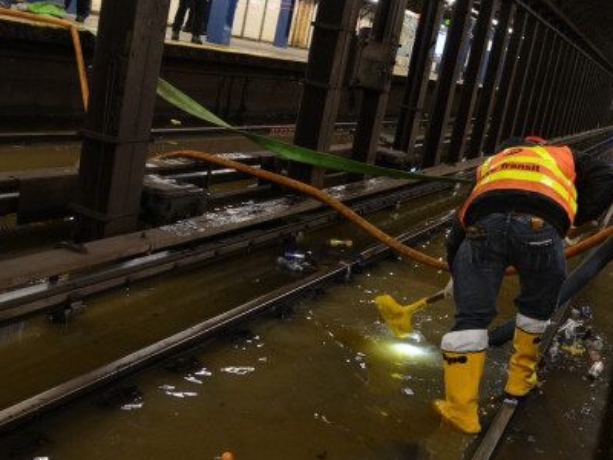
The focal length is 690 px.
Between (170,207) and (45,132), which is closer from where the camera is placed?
(170,207)

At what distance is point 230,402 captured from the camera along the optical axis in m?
3.59

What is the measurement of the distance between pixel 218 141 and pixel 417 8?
74.5 feet

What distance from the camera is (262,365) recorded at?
4.03 m

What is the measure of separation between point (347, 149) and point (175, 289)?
6732 millimetres

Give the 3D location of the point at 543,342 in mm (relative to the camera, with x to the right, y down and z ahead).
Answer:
(1697, 808, 4812)

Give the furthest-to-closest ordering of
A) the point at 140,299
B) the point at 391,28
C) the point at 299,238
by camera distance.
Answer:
the point at 391,28, the point at 299,238, the point at 140,299

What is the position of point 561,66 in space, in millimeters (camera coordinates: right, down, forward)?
(7633, -4888, 19848)

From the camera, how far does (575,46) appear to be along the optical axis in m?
21.2

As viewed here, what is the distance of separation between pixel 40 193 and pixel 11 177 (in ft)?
0.92

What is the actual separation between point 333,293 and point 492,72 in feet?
30.6

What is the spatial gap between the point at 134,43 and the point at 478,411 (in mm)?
3220

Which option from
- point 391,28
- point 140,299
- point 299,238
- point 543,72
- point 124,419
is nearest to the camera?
point 124,419

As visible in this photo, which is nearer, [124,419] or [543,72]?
[124,419]

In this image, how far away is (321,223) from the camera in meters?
7.21

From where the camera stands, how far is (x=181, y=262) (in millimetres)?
5295

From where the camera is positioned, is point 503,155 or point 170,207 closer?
point 503,155

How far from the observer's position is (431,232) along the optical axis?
806 centimetres

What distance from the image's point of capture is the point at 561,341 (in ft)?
16.8

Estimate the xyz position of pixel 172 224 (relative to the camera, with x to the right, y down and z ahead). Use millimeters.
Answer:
(-1028, -46, 5578)

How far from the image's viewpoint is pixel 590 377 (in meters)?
4.57

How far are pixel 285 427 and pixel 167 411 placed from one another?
22.3 inches

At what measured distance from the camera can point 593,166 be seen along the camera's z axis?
3.65m
